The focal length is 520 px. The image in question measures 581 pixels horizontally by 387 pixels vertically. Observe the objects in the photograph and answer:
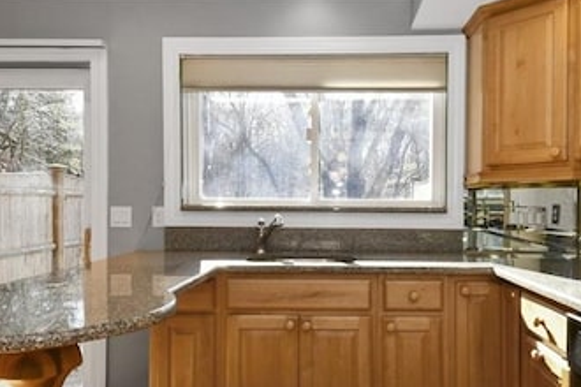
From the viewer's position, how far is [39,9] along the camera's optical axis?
2963mm

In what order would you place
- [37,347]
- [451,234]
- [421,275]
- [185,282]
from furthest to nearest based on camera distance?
[451,234], [421,275], [185,282], [37,347]

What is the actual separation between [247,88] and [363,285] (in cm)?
128

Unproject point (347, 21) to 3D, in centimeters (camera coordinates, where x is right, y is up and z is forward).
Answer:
(31, 91, 280)

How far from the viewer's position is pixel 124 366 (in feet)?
9.28

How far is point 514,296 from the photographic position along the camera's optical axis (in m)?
1.93

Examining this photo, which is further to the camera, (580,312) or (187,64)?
(187,64)

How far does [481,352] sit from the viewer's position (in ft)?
6.87

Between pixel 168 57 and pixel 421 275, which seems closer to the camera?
pixel 421 275

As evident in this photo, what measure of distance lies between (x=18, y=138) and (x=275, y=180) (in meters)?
1.46

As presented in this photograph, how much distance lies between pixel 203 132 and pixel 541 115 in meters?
1.73

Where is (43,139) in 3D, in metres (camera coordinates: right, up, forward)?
(-1.37, 0.29, 3.05)

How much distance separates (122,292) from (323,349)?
3.42 ft

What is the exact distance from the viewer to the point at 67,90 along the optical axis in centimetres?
302

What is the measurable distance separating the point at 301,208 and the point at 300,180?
0.53 ft

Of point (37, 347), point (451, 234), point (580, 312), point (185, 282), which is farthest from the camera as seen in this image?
point (451, 234)

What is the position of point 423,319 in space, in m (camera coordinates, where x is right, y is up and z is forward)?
(0.57, -0.53, 2.15)

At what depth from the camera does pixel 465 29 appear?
2682 mm

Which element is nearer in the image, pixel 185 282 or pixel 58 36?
pixel 185 282

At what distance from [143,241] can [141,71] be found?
918mm

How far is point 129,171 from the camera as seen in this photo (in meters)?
2.89

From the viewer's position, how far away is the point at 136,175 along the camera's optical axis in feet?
9.46

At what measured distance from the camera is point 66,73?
9.80 ft
